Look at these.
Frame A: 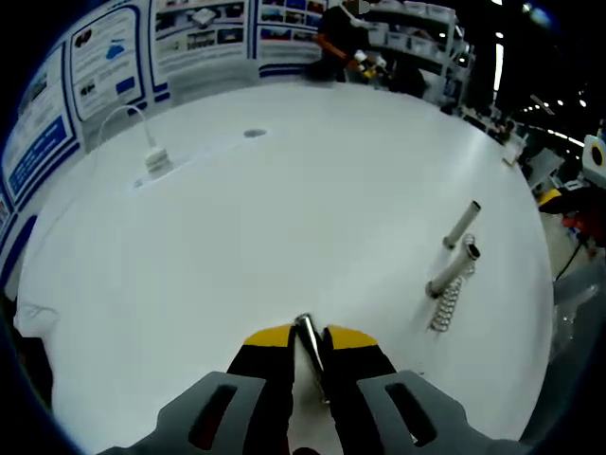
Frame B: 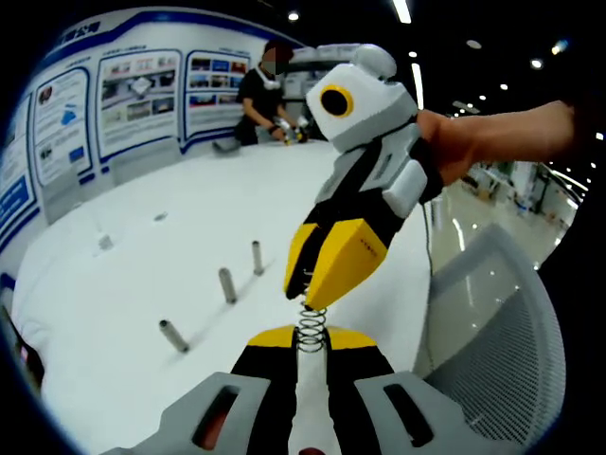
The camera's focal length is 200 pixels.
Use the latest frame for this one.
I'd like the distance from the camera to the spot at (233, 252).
About 34.0 cm.

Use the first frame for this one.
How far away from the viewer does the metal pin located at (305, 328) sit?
About 11.3 cm.

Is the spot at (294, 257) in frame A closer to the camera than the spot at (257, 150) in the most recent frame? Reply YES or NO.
YES.

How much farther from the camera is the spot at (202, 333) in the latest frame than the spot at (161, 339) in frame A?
10.3 cm.

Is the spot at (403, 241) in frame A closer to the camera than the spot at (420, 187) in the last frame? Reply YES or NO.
NO.

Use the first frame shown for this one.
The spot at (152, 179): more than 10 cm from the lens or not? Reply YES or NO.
YES.

